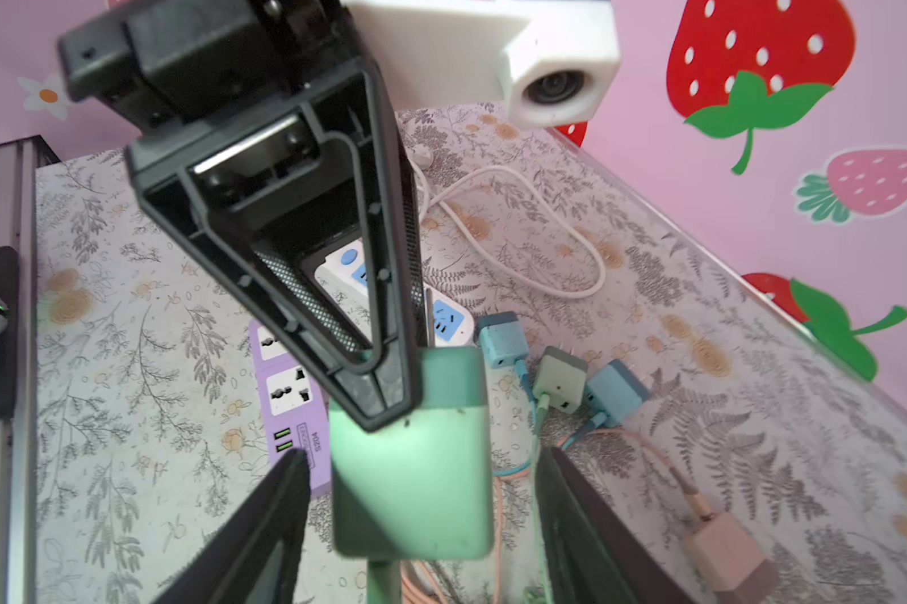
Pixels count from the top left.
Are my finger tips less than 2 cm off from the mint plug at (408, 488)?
Yes
